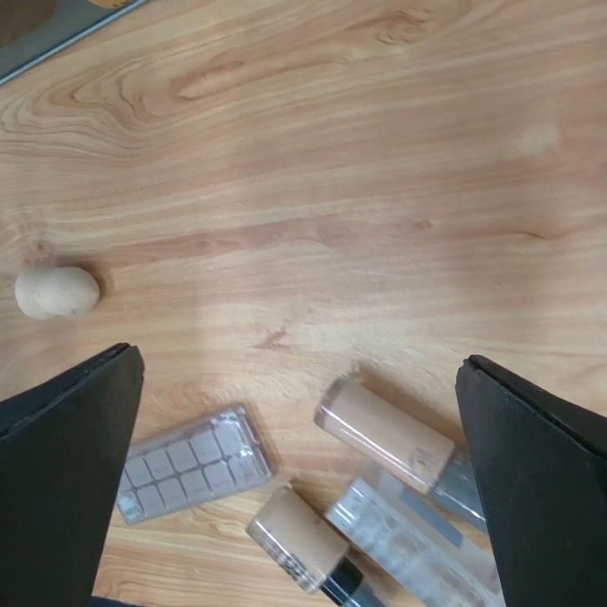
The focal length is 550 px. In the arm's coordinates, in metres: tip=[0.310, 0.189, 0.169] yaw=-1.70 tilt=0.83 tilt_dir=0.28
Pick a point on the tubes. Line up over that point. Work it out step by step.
Tubes: at (389, 436)
Going straight down, the gripper lands at: (418, 295)
Error right in the image ≈ -0.008 m
Error up in the image ≈ -0.070 m
Image right, in the arm's axes = (cos(yaw), sin(yaw)) = (cos(-1.70), sin(-1.70)) = (-0.129, -0.992)
Image up, in the arm's axes = (-sin(yaw), cos(yaw)) = (0.992, -0.129)
Move = error right × image right + error up × image up = -0.008 × (-0.129, -0.992) + (-0.070) × (0.992, -0.129) = (-0.068, 0.017) m
New position = tip + move = (0.310, 0.189) + (-0.068, 0.017) = (0.242, 0.206) m
Length of the move = √((-0.068)² + 0.017²) = 0.070 m
Lined up before moving (within 0.02 m)? 0.070 ≥ 0.02, so no
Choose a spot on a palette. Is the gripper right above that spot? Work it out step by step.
Palette: at (190, 463)
Going straight down, the gripper lands at: (418, 295)
Error right in the image ≈ -0.143 m
Error up in the image ≈ -0.115 m
Image right, in the arm's axes = (cos(yaw), sin(yaw)) = (cos(-1.70), sin(-1.70)) = (-0.129, -0.992)
Image up, in the arm's axes = (-sin(yaw), cos(yaw)) = (0.992, -0.129)
Move = error right × image right + error up × image up = -0.143 × (-0.129, -0.992) + (-0.115) × (0.992, -0.129) = (-0.096, 0.157) m
New position = tip + move = (0.310, 0.189) + (-0.096, 0.157) = (0.214, 0.346) m
Length of the move = √((-0.096)² + 0.157²) = 0.184 m
Lined up (within 0.02 m)? 0.184 ≥ 0.02, so no
